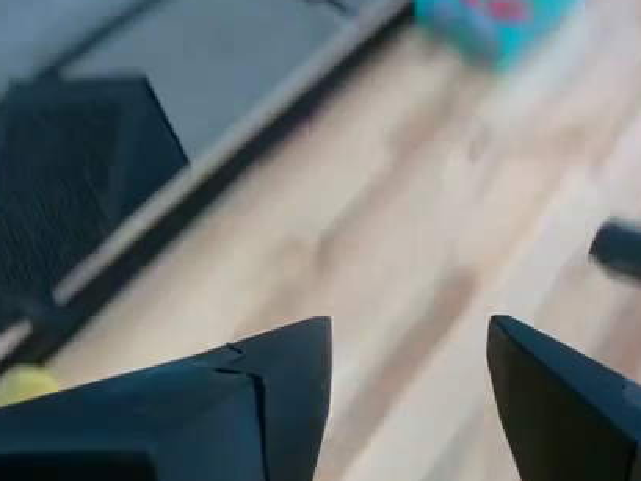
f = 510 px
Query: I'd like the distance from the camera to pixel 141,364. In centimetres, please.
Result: 39 cm
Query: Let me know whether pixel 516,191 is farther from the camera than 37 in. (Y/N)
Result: N
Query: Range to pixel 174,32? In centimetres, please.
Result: 187 cm
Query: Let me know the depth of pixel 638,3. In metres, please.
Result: 0.54 m
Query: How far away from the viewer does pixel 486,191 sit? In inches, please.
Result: 17 in
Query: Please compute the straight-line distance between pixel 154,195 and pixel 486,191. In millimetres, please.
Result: 655 mm
